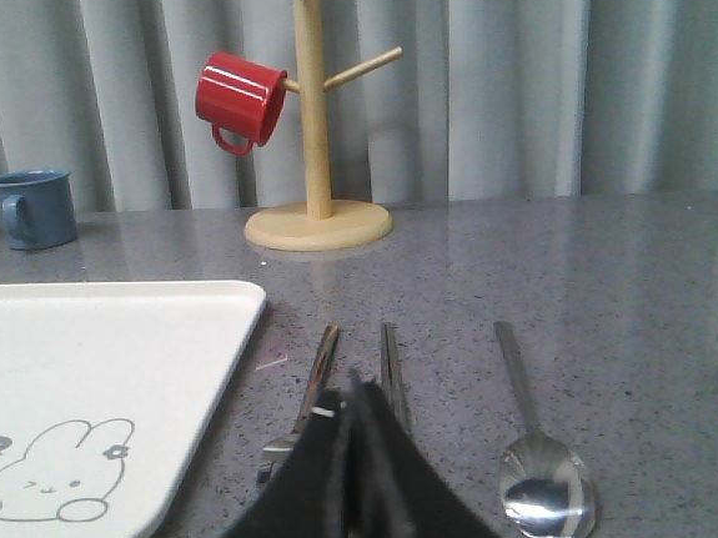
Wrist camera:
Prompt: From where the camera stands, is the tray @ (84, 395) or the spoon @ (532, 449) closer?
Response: The spoon.

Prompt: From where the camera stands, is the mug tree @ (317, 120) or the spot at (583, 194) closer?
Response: The mug tree @ (317, 120).

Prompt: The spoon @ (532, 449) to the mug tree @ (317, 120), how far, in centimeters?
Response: 40.2 cm.

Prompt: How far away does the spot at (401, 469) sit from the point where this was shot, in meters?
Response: 0.083 m.

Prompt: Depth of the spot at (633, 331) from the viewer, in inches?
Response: 15.1 in.

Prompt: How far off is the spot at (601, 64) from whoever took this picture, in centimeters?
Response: 66.8 cm.

